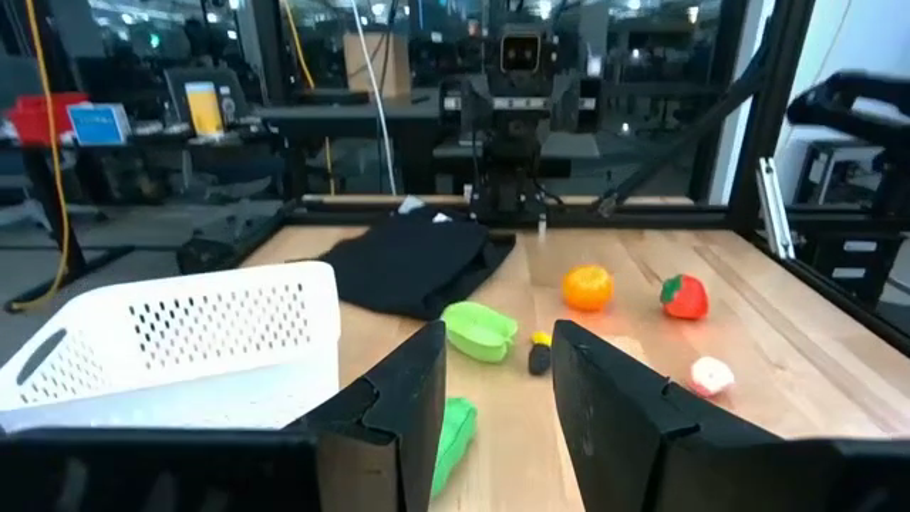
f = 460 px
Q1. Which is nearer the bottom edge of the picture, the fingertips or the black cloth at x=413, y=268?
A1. the fingertips

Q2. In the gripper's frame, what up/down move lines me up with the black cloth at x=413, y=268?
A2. 5.5 in down

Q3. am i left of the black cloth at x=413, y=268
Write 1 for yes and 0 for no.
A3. 0

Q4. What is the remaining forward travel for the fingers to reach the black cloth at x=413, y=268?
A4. 16.4 in

